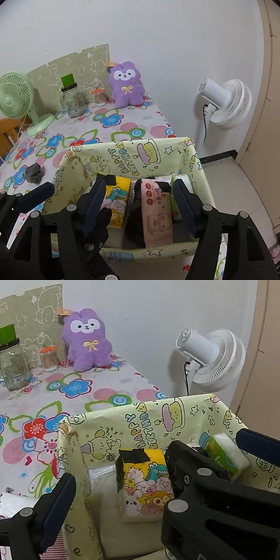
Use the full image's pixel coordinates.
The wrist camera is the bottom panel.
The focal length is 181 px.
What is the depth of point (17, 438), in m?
0.301
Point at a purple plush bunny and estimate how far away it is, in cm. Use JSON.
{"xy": [87, 341], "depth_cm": 47.3}
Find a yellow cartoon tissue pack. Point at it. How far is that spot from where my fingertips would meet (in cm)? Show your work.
Where the fingertips would meet: at (128, 476), depth ≈ 13.1 cm
Yellow cartoon tissue pack: at (145, 485), depth ≈ 16.1 cm
Forward = object depth - fingertip depth = 16.1 - 13.1 = 3.0 cm
Right of the fingertips ≈ 1.5 cm
Down from the fingertips ≈ 1.7 cm
Total distance = sqrt(forward^2 + right^2 + down^2) = sqrt(3.0^2 + 1.5^2 + 1.7^2) = 3.8 cm
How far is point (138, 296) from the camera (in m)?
0.547
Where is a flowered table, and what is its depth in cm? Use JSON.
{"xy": [73, 391], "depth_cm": 42.0}
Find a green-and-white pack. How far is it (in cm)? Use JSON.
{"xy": [225, 455], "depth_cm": 17.3}
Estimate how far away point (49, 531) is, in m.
0.068
